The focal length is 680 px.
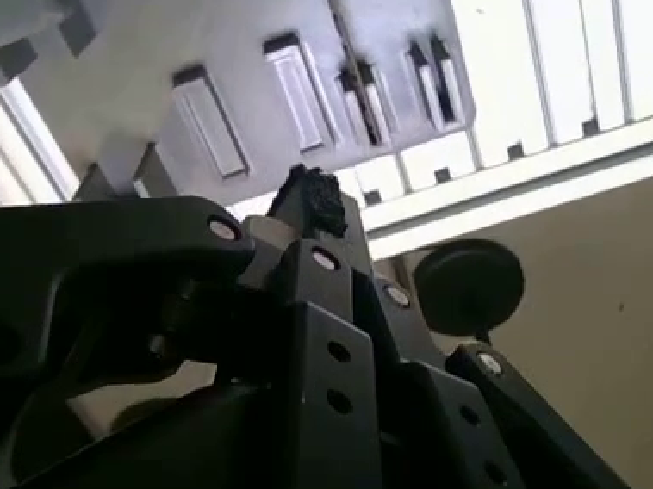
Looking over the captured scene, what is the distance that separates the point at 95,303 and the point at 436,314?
1.36 meters

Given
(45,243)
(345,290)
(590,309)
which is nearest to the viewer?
(45,243)

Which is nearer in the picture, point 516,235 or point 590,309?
point 516,235

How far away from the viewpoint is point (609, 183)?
14.89 inches

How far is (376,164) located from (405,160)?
0.051 feet

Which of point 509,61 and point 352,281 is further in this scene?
point 509,61

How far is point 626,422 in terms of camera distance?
1.68 metres

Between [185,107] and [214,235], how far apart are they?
0.23m

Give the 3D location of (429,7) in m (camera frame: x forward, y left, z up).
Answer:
(0.315, -0.047, 0.109)

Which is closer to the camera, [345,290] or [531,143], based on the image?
[345,290]

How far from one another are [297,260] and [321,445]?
0.04m

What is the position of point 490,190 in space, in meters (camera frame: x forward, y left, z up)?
(0.382, -0.091, 0.030)

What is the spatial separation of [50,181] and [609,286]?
1.30 metres

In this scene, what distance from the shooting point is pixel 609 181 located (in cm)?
37.7

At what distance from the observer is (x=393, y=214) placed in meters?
0.39

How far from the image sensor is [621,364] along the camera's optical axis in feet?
5.12

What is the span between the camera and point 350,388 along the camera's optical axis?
0.09m

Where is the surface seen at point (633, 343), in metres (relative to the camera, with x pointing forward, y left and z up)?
(1.529, -0.676, -0.219)

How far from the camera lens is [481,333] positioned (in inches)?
55.41

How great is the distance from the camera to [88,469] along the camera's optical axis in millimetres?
66

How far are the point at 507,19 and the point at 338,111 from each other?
9.1 cm

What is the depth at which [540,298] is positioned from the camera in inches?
56.73

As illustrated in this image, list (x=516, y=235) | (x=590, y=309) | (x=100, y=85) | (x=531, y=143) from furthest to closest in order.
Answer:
1. (x=590, y=309)
2. (x=516, y=235)
3. (x=531, y=143)
4. (x=100, y=85)
